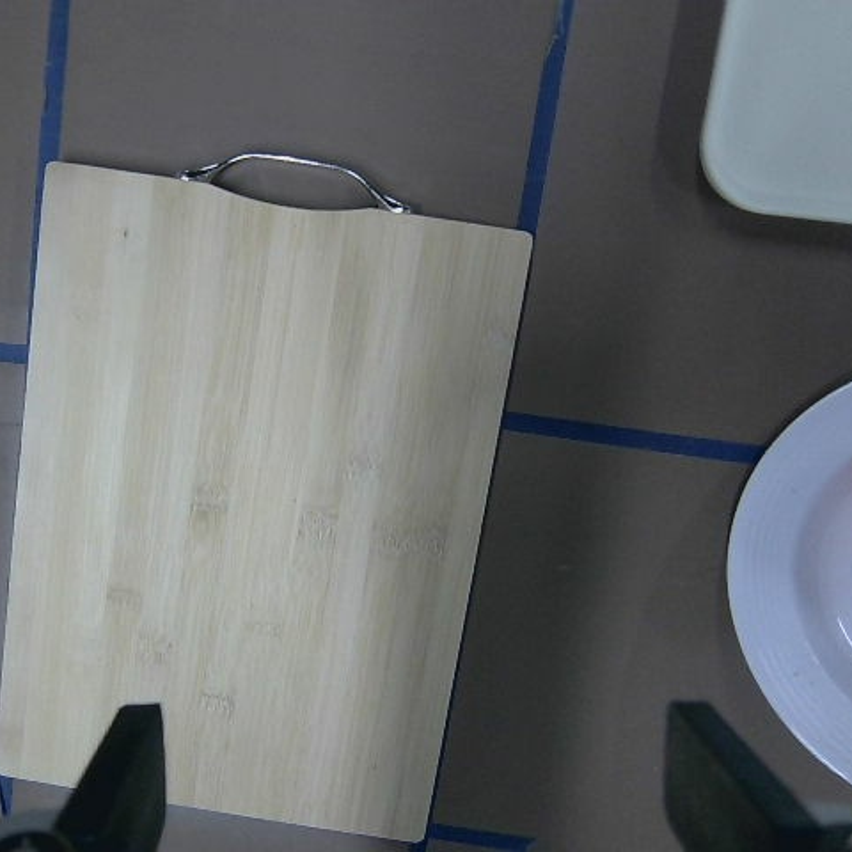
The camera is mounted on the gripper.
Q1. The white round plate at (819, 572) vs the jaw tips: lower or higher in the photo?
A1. Higher.

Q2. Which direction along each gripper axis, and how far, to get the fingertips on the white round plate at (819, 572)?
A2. Right: 9.0 inches, down: 1.7 inches, forward: 9.9 inches.

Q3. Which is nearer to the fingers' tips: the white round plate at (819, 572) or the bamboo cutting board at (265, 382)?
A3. The bamboo cutting board.

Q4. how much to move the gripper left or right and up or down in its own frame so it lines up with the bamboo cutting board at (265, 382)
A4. Left: 2.0 inches, up: 2.1 inches.

